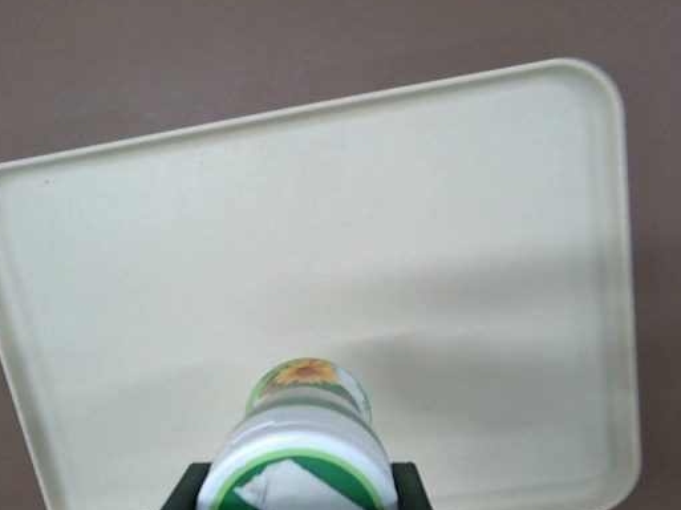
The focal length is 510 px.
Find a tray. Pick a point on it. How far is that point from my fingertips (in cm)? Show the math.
Where the fingertips would meet: at (304, 480), depth ≈ 15.5 cm
Tray: at (420, 237), depth ≈ 29.7 cm
Forward = object depth - fingertip depth = 29.7 - 15.5 = 14.2 cm
Right of the fingertips ≈ 5.8 cm
Down from the fingertips ≈ -9.3 cm
Straight-line distance = √(forward² + right² + down²) = √(14.2² + 5.8² + (-9.3)²) = 17.9 cm
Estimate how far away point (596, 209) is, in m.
0.29
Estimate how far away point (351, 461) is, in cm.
12.7
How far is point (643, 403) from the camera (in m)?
0.31
